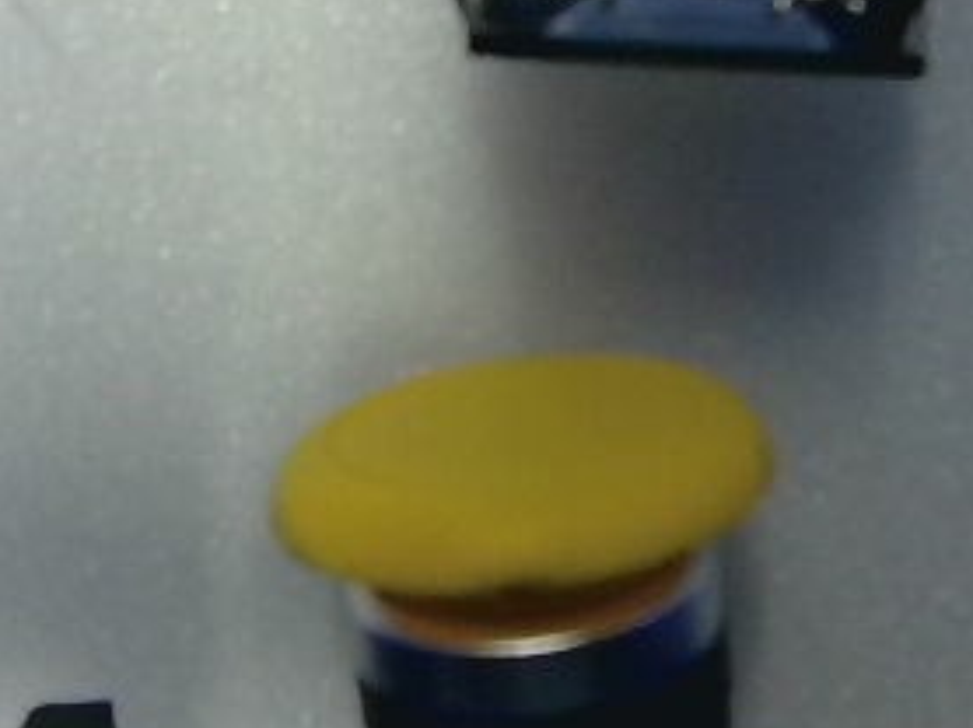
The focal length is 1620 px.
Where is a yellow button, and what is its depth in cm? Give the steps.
Pixel: (582, 463)
Opposite edges: (276, 495), (768, 454)
Span in pixels = √((768 - 276)² + (495 - 454)²) = 494 px
Actual span ≈ 4.6 cm
Depth = focal length · actual span / span in pixels = 1620 · 4.6 / 494 = 15.1 cm
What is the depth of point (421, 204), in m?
0.168
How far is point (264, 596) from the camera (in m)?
0.172
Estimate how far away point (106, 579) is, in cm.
17.3
